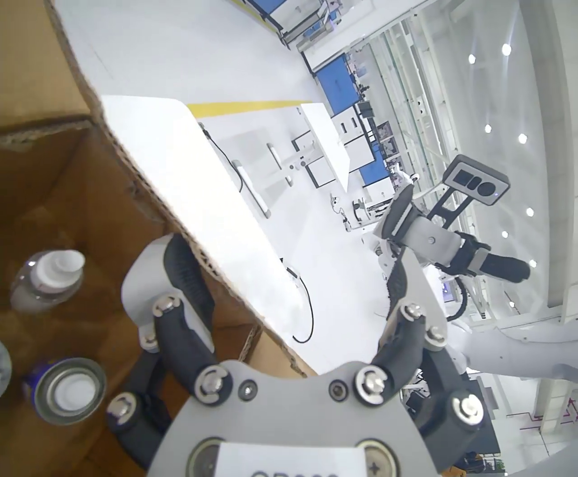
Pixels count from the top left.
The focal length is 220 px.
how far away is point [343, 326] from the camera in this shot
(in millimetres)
Maybe 2352 millimetres.
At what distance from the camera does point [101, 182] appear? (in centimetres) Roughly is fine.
Estimated at 17 centimetres.
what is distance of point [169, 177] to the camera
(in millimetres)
About 376 millimetres.
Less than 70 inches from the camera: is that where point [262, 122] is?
no
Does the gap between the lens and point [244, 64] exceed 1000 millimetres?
yes
